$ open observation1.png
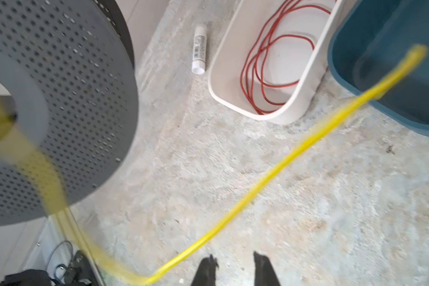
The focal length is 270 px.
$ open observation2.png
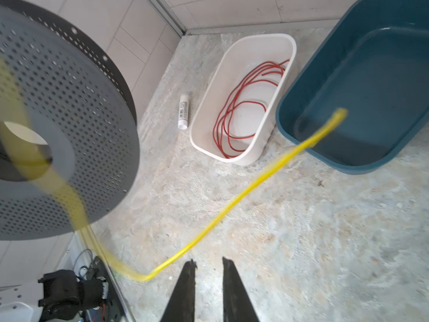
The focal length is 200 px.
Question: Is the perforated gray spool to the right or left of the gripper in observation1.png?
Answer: left

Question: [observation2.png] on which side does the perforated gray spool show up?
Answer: left

